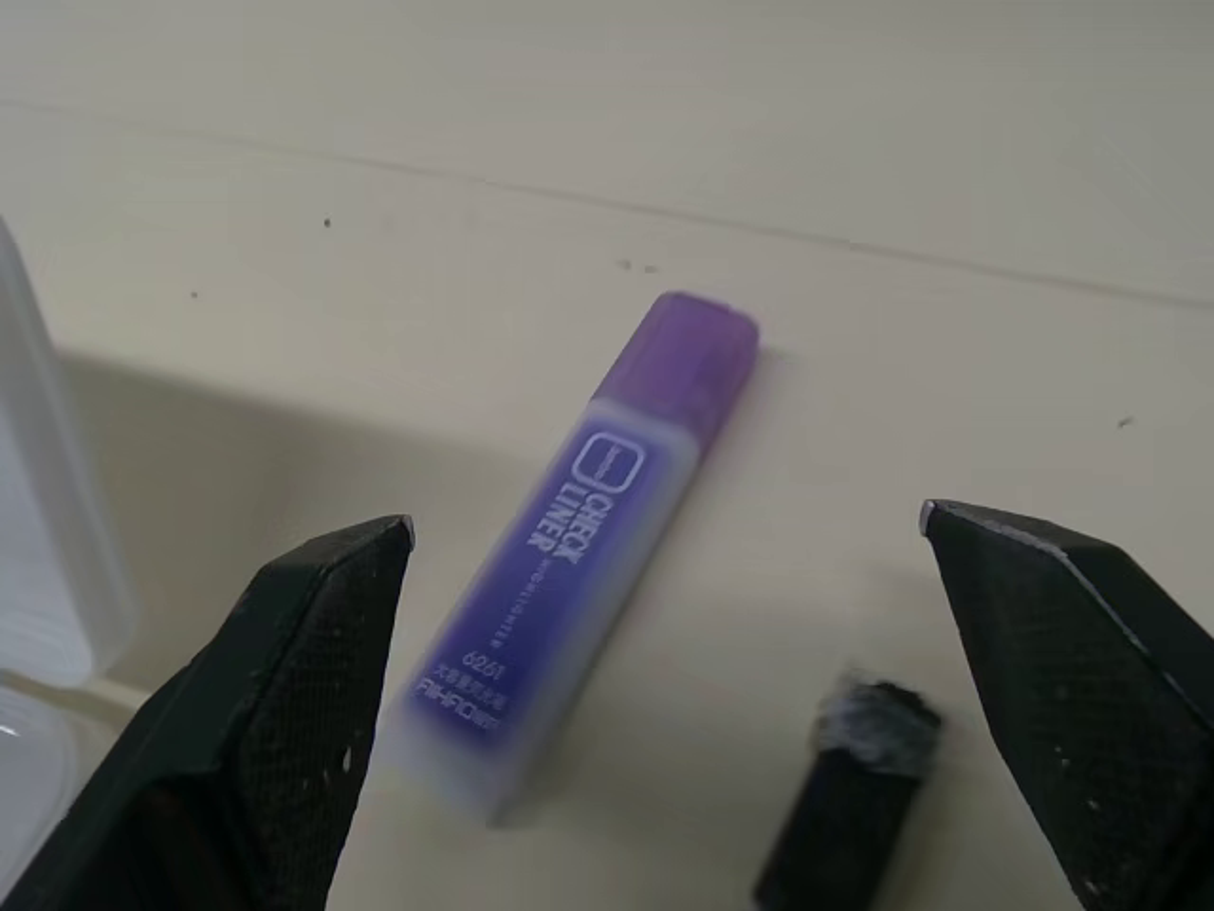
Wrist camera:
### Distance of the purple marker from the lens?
0.14 meters.

